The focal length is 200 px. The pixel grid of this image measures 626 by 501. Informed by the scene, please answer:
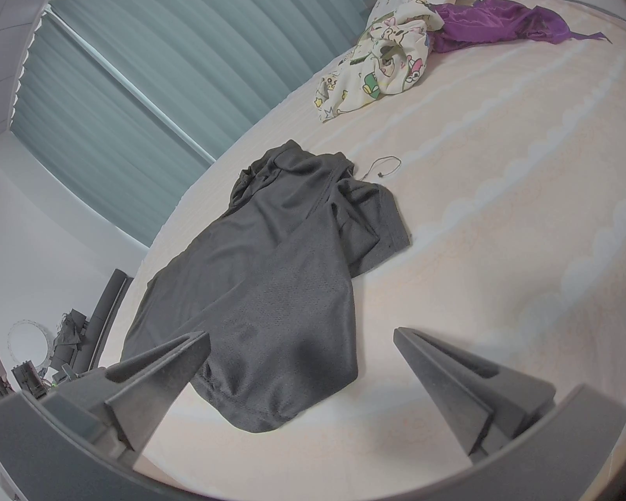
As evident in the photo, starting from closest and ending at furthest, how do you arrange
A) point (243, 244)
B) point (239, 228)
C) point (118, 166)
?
point (243, 244), point (239, 228), point (118, 166)

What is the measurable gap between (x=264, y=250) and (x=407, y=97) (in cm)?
27.7

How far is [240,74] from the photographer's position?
105.7 cm

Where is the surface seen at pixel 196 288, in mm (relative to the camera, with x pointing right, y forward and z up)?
(-176, 279, -60)

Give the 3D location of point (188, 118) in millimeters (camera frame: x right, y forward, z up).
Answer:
(-963, 1206, 1022)

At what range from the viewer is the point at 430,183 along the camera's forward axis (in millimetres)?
140

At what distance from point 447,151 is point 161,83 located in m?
1.86

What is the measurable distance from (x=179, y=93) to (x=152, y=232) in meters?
1.63

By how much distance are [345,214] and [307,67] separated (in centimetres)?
157.5

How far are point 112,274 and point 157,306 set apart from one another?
2234 millimetres

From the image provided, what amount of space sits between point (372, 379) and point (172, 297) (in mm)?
375

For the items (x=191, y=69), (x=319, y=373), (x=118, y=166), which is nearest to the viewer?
(x=319, y=373)

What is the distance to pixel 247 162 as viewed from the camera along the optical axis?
531 mm

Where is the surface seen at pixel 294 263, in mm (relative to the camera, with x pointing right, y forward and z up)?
(-15, 166, -11)

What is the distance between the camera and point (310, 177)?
0.714ft

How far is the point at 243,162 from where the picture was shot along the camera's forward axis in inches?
22.52

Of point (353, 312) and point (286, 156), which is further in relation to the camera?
point (286, 156)

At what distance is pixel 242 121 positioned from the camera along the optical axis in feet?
4.34

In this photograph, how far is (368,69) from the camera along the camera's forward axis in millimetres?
234

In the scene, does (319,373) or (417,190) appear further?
(417,190)

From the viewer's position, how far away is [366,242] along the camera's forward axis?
143mm

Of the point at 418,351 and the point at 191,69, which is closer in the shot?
the point at 418,351

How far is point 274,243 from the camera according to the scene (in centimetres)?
20.6
